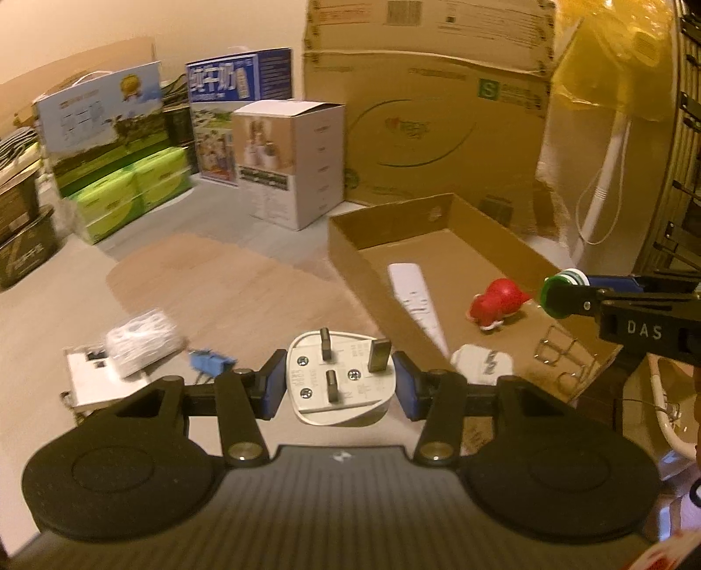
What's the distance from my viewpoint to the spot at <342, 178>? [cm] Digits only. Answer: 55.3
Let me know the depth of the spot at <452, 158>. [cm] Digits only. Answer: 44.4
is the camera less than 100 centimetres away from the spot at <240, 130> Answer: yes
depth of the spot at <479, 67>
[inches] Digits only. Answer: 13.6
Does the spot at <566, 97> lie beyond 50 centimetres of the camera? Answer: yes
